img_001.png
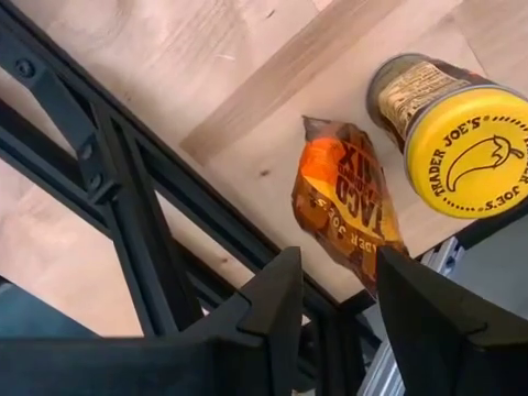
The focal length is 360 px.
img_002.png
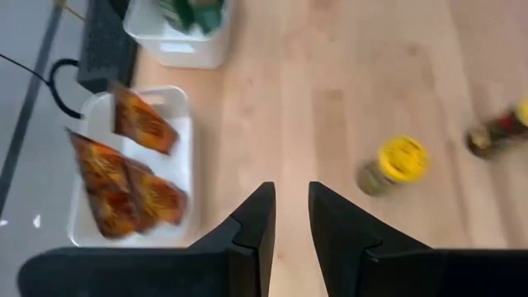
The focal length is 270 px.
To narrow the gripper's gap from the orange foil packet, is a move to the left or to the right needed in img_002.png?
left
